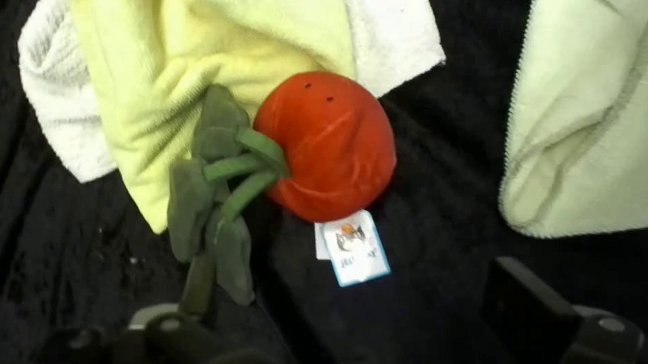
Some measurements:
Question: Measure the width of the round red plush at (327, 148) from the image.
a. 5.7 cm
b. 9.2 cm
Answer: a

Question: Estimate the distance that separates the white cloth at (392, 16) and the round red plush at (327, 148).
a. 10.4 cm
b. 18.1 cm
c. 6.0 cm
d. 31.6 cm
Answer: a

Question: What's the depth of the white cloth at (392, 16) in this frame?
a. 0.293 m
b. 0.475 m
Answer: a

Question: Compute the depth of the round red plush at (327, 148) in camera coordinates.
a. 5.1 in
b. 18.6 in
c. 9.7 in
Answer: c

